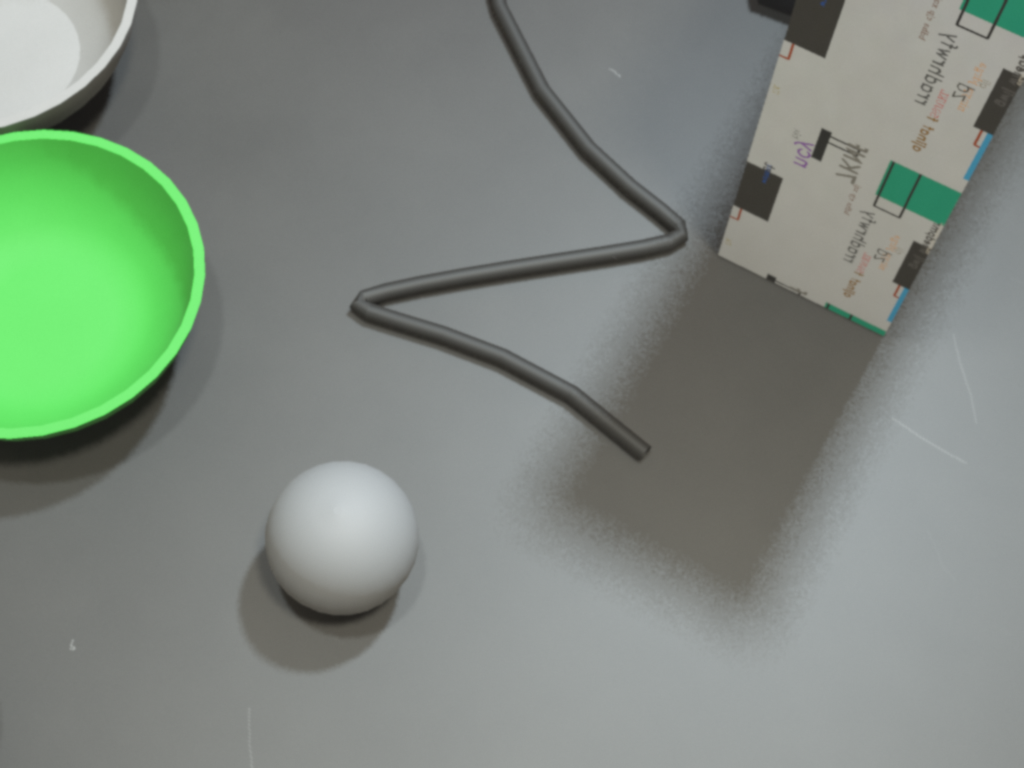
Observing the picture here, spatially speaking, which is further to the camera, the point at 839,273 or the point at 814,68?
the point at 839,273

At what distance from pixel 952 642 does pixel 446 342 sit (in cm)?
17.5

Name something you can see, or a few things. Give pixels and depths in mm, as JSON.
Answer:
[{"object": "ball", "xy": [341, 538], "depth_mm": 420}]

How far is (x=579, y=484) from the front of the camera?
47.4 centimetres

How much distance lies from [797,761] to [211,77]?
0.29 meters

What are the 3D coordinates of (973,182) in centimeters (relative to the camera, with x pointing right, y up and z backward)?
(15.4, 6.7, -52.6)

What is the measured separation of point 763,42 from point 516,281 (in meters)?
0.13

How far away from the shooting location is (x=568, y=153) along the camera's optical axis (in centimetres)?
52.5

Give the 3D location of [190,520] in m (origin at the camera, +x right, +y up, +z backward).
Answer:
(-0.095, -0.040, -0.465)

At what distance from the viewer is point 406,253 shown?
1.661 ft

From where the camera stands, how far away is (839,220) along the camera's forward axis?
0.46 meters

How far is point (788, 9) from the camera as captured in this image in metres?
0.55

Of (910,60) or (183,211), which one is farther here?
(183,211)

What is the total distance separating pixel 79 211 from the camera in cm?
49.6

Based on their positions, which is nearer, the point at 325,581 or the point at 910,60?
the point at 910,60

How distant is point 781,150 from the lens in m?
0.45

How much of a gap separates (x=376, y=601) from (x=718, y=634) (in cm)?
10.0

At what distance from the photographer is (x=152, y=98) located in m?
0.53
